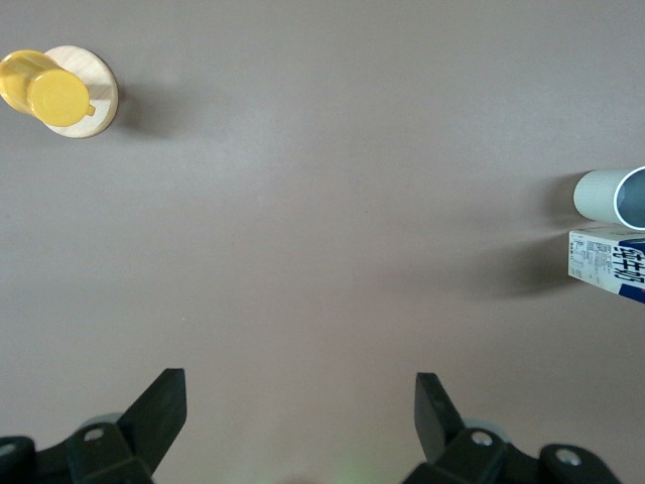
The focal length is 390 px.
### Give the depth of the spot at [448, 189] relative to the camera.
0.595 m

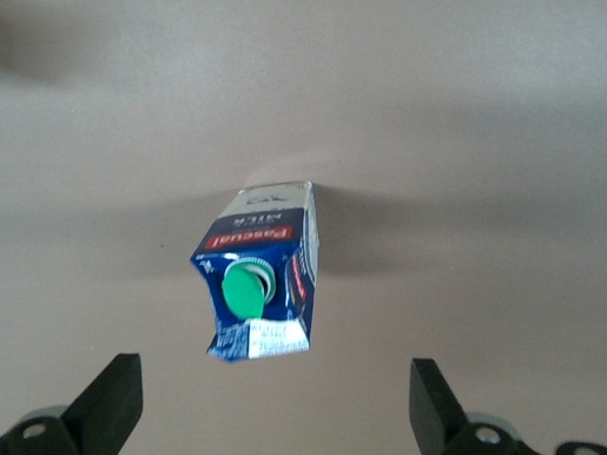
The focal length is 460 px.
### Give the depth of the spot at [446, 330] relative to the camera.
0.509 m

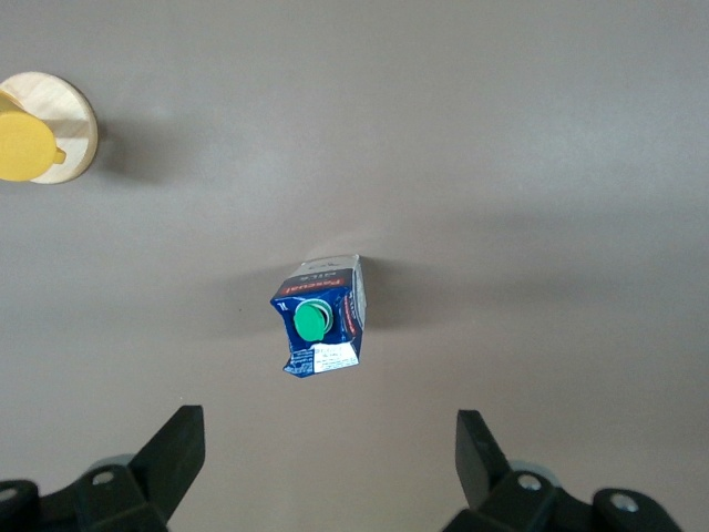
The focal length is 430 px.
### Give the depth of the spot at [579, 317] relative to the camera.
0.562 m

